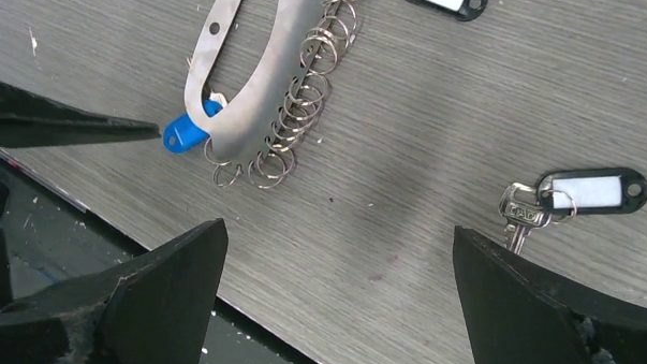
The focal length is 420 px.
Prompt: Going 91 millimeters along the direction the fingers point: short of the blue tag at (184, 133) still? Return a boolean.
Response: True

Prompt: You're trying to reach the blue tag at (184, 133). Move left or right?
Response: Left.

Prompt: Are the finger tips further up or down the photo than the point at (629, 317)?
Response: Up.

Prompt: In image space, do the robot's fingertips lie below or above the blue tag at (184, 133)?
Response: Below.

